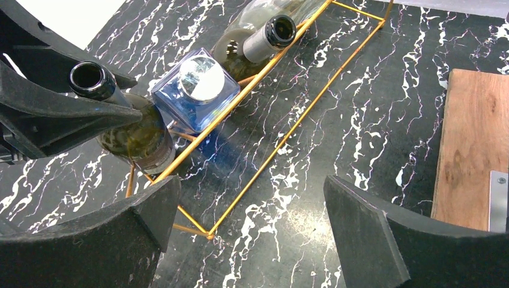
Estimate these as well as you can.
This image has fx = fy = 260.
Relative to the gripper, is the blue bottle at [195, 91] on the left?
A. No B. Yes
B
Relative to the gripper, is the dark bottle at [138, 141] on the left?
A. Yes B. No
A
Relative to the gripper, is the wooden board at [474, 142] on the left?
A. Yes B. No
B
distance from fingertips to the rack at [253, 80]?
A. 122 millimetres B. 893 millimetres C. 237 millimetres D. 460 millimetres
A
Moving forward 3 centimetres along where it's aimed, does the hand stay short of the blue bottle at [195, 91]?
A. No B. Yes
B
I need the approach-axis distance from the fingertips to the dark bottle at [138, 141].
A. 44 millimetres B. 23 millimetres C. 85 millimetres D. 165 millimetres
C
